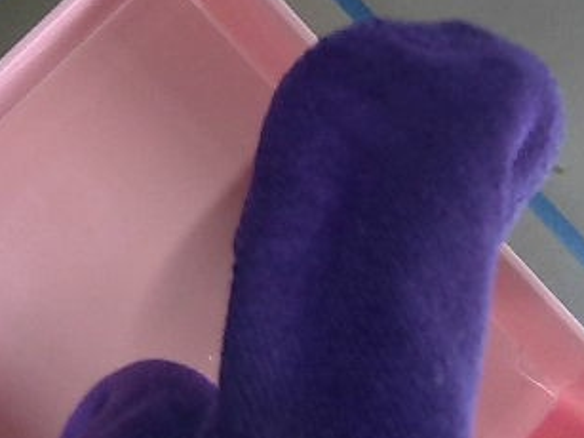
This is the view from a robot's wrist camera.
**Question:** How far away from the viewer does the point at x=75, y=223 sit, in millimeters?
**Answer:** Roughly 410mm.

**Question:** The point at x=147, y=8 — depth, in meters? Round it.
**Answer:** Roughly 0.40m.

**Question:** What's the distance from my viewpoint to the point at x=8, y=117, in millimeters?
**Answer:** Roughly 396mm.

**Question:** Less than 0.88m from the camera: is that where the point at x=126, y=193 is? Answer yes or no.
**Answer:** Yes.

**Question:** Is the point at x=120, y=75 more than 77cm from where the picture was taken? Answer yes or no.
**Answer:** No.

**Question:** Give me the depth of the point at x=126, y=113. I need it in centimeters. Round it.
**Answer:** Roughly 41cm.

